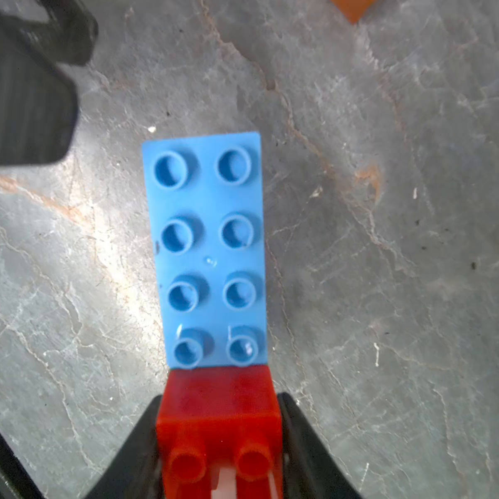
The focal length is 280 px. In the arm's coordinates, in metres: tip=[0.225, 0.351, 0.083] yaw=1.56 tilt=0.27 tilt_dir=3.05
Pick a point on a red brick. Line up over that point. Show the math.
Red brick: at (217, 406)
Going straight down, the gripper lands at: (223, 408)
Offset right in the picture ≈ -0.002 m
Offset up in the picture ≈ 0.016 m
Picture right, in the arm's axes = (cos(yaw), sin(yaw)) = (cos(1.56), sin(1.56)) = (0.011, 1.000)
Picture up, in the arm's axes = (-sin(yaw), cos(yaw)) = (-1.000, 0.011)
Move = offset right × picture right + offset up × picture up = -0.002 × (0.011, 1.000) + 0.016 × (-1.000, 0.011) = (-0.016, -0.002) m
Goal = tip + move = (0.225, 0.351) + (-0.016, -0.002) = (0.209, 0.349) m
Length of the move = √((-0.016)² + (-0.002)²) = 0.016 m
Lined up before moving (within 0.02 m)? 0.016 < 0.02, so yes
